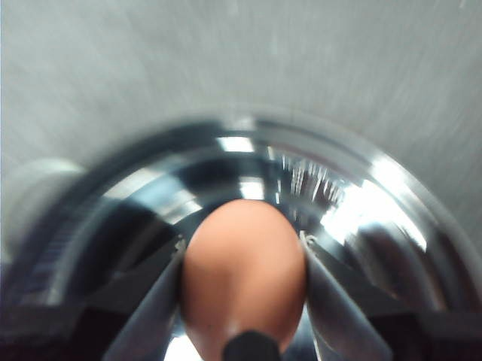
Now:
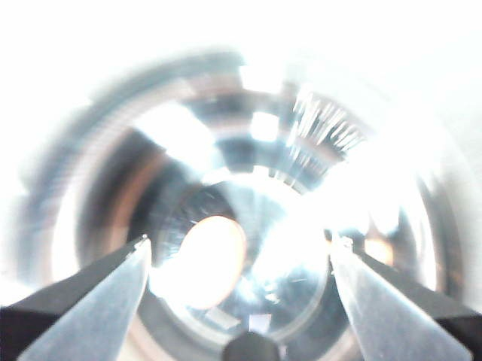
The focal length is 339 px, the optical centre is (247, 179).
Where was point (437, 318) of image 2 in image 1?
on the gripper
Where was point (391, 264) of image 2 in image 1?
hidden
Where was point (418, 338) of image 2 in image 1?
on the gripper
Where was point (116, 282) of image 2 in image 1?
on the gripper
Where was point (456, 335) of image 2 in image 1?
on the gripper
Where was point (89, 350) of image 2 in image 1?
on the gripper
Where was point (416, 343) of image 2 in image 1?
on the gripper
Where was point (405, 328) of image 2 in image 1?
on the gripper
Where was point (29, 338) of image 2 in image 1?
on the gripper
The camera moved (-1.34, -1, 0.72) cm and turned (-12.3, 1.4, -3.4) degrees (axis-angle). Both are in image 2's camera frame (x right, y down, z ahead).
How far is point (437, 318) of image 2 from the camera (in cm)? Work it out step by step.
Match in image 1: it moves with the camera, so can't triangulate
Depth ≈ 6.7 cm
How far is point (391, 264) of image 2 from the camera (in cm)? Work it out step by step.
Match in image 1: hidden, so can't triangulate
Depth ≈ 21.4 cm
